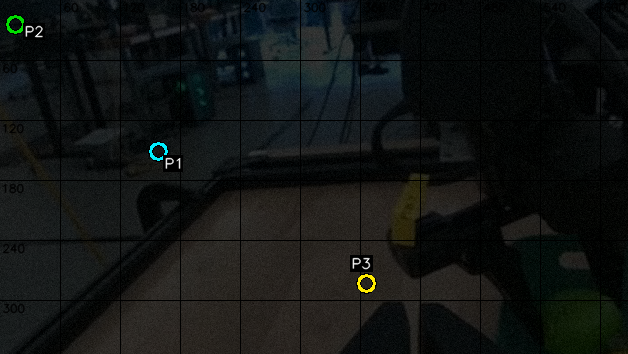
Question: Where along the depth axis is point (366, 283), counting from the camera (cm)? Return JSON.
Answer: {"result_cm": 47.1}

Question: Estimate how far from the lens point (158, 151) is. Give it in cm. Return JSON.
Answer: {"result_cm": 390.4}

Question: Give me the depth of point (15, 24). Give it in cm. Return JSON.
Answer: {"result_cm": 378.7}

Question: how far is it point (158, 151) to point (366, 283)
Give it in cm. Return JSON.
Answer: {"result_cm": 360.0}

